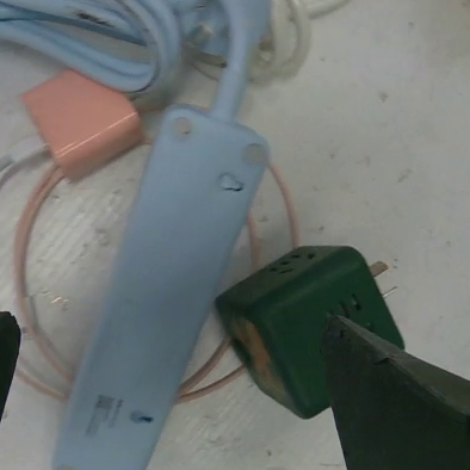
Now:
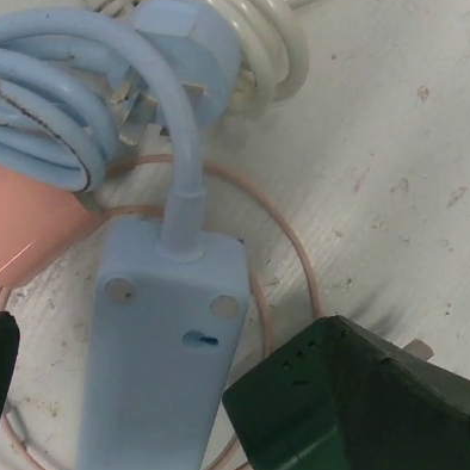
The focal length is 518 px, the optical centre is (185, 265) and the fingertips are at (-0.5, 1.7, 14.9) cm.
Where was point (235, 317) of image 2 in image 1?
[259, 165]
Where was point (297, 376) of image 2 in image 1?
[282, 269]
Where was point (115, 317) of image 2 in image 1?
[171, 151]
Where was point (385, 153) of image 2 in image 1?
[355, 134]
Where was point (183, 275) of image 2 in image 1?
[227, 127]
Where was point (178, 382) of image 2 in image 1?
[207, 219]
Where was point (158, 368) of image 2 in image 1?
[194, 203]
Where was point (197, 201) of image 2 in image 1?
[241, 92]
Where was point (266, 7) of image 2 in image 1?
[292, 2]
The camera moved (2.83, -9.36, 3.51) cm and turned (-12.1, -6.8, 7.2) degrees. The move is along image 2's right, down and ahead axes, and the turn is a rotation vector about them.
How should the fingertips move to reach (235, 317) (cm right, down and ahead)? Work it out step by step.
In image 1: (259, 165)
Lens distortion: small
Corrected for the turn = (259, 165) rotated by (12.1, 6.8, -7.2) degrees = (309, 27)
Disparity in y = 27 - 317 = -290 px
Pixels from centre = 27 - 265 = -238 px
Depth = (focal length * move down - pixels from centre * move ahead) / disparity = (518 * (-9.36) - (-238) * 3.51) / (-290) = (-4848.48 - (-835.38)) / (-290) = -4013.1 / (-290) = 13.8 cm
Right of the camera = (x - centre x) * depth / focal length = (235 - 185) * 13.8 / 518 = 1.3 cm
Down from the camera = (y - centre y) * depth / focal length = (317 - 265) * 13.8 / 518 = 1.4 cm
Offset = (right, down, depth) - fingertips = (1.3, 1.4, 13.8) - (-0.5, 1.7, 14.9) = (1.8, -0.3, -1.1) cm
Between the fingers? yes
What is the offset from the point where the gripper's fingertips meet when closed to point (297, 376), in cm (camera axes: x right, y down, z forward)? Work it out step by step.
In image 1: (282, 269)
Lens distortion: small
Corrected for the turn = (282, 269) rotated by (12.1, 6.8, -7.2) degrees = (343, 140)
Disparity in y = 140 - 376 = -236 px
Pixels from centre = 140 - 265 = -125 px
Depth = (focal length * move down - pixels from centre * move ahead) / disparity = (518 * (-9.36) - (-125) * 3.51) / (-236) = (-4848.48 - (-438.75)) / (-236) = -4409.73 / (-236) = 18.7 cm
Right of the camera = (x - centre x) * depth / focal length = (297 - 185) * 18.7 / 518 = 4.0 cm
Down from the camera = (y - centre y) * depth / focal length = (376 - 265) * 18.7 / 518 = 4.0 cm
Offset = (right, down, depth) - fingertips = (4.0, 4.0, 18.7) - (-0.5, 1.7, 14.9) = (4.5, 2.3, 3.8) cm
Between the fingers? no
